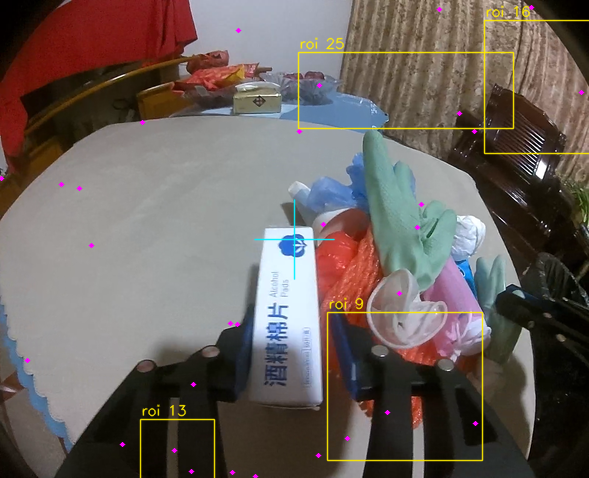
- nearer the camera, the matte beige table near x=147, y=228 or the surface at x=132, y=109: the matte beige table near x=147, y=228
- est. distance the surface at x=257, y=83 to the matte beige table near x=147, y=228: 0.46 m
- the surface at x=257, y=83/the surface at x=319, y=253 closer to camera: the surface at x=319, y=253
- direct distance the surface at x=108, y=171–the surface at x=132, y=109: 1.08 m
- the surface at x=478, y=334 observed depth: 0.11 m
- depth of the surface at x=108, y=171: 0.30 m
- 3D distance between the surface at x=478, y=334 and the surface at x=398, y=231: 0.10 m
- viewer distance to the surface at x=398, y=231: 0.13 m
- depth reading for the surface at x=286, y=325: 0.10 m
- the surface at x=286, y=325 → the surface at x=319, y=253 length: 0.07 m
